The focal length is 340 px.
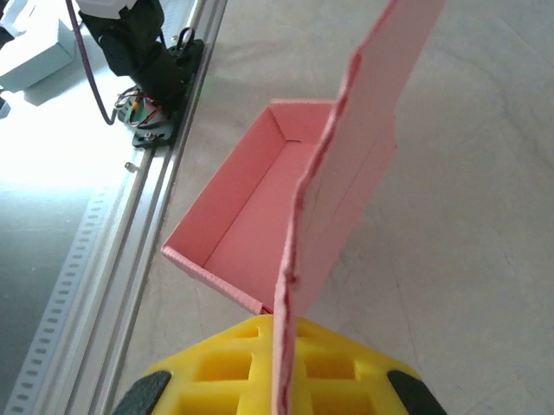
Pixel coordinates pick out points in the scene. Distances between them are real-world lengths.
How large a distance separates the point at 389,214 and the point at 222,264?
151mm

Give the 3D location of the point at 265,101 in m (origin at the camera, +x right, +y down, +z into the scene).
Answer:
(-0.009, -0.134, 0.424)

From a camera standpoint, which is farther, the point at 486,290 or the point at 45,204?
the point at 45,204

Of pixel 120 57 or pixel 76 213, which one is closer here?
pixel 120 57

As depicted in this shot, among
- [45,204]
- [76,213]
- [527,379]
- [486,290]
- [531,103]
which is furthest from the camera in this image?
[45,204]

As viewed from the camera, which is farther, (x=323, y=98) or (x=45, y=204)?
(x=45, y=204)

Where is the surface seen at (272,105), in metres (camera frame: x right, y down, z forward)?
(-0.001, -0.083, 0.273)

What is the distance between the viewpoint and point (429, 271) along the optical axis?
0.266 metres

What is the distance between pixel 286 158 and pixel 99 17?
27.7 cm

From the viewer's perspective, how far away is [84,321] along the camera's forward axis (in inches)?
14.59

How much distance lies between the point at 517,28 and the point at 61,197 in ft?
1.969

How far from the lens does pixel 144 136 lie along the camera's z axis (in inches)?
18.09

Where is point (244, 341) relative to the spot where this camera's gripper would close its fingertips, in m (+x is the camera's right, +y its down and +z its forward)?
(-0.008, -0.005, -0.017)

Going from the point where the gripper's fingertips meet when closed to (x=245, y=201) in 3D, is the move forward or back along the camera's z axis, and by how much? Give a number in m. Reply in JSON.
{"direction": "forward", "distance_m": 0.183}

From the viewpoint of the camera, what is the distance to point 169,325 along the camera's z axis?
33.0 cm

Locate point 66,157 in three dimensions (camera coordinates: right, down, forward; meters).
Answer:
(-0.329, -0.081, 0.538)

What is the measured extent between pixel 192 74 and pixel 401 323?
43.1 cm

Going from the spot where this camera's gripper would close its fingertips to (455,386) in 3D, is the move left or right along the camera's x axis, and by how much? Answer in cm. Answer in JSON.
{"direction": "right", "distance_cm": 12.2}

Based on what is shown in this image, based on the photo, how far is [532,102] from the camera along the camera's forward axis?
0.973 feet

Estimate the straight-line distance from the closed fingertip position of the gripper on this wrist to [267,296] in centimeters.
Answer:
13.0

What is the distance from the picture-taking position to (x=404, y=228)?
28.8 cm

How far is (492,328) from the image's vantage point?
0.768 ft

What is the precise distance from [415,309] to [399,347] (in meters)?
0.031

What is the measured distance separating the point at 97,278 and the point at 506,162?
43.2 cm

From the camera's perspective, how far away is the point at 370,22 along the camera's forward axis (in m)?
0.420

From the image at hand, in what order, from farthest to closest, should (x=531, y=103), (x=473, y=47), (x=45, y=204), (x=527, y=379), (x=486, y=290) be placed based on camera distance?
1. (x=45, y=204)
2. (x=473, y=47)
3. (x=531, y=103)
4. (x=486, y=290)
5. (x=527, y=379)

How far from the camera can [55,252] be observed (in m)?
0.442
